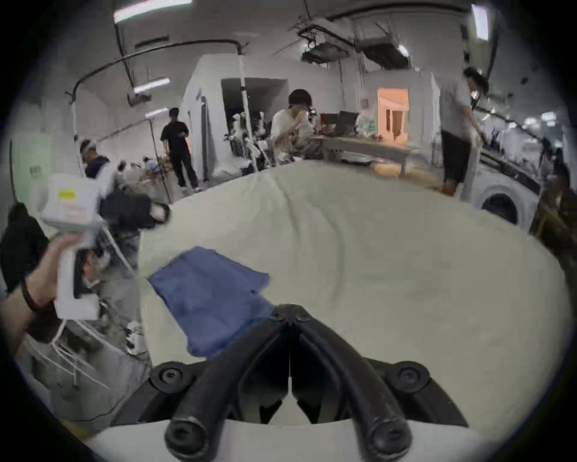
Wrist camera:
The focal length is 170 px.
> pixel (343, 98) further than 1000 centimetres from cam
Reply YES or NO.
NO
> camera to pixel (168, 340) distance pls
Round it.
19 centimetres
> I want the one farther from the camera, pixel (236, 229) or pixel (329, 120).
Pixel (329, 120)
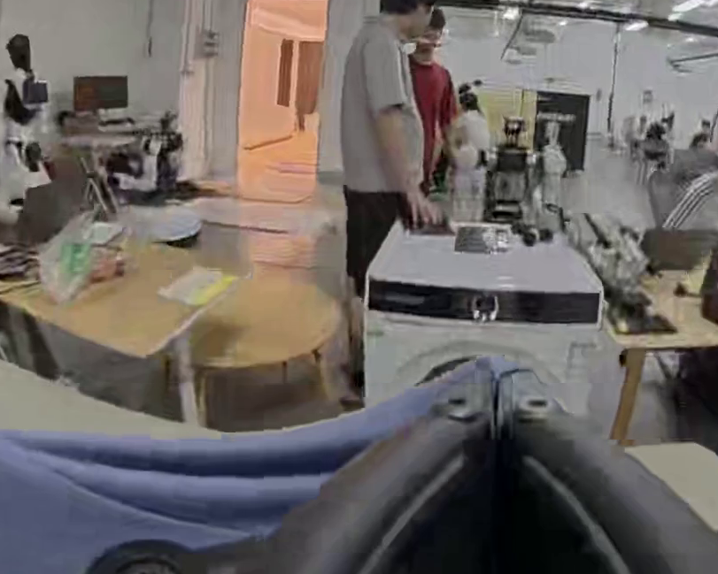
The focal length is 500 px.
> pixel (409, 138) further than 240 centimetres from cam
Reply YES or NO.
NO
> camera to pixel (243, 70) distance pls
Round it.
587 centimetres
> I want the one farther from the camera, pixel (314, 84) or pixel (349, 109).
Pixel (314, 84)
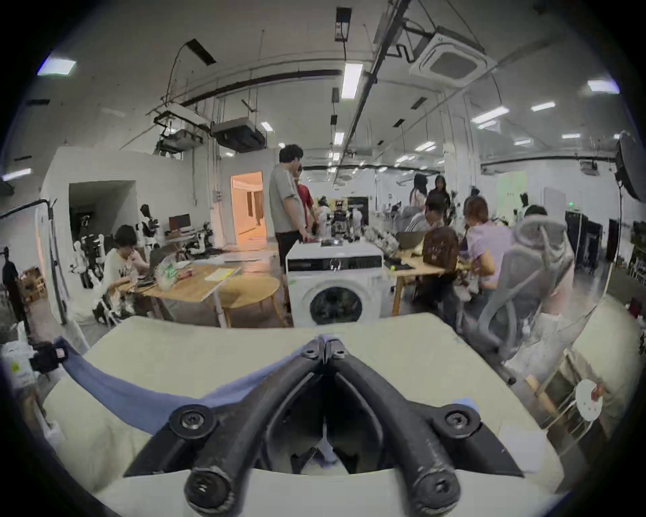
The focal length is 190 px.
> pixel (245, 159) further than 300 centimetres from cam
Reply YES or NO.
YES
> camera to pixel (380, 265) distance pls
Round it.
112 centimetres
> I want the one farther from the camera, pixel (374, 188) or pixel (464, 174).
Pixel (374, 188)
